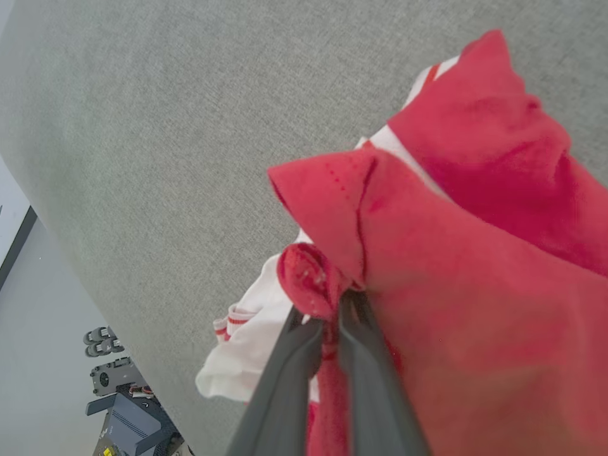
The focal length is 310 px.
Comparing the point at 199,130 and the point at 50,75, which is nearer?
the point at 199,130

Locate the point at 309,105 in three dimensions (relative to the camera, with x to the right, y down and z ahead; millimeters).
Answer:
(3, -63, 160)

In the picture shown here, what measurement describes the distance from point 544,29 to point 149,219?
229 millimetres

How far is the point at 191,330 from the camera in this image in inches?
7.51

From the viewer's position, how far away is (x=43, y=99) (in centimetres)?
26.8

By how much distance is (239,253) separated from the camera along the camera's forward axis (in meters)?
0.173

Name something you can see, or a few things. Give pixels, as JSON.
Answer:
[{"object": "garment", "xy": [488, 266]}]

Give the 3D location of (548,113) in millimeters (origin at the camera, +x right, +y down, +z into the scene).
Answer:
(96, -45, 116)

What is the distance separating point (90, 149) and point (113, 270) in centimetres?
9.0

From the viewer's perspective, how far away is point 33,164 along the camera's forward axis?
0.284 metres

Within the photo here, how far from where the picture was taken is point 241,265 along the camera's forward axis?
172mm

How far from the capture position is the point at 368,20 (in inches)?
5.92

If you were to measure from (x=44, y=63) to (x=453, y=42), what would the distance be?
1.057 feet

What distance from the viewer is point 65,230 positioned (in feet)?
0.860

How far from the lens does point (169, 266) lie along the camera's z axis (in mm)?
199

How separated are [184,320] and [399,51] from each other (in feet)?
0.616

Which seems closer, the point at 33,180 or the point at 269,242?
the point at 269,242

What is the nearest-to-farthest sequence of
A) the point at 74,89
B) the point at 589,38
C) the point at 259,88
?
the point at 589,38
the point at 259,88
the point at 74,89
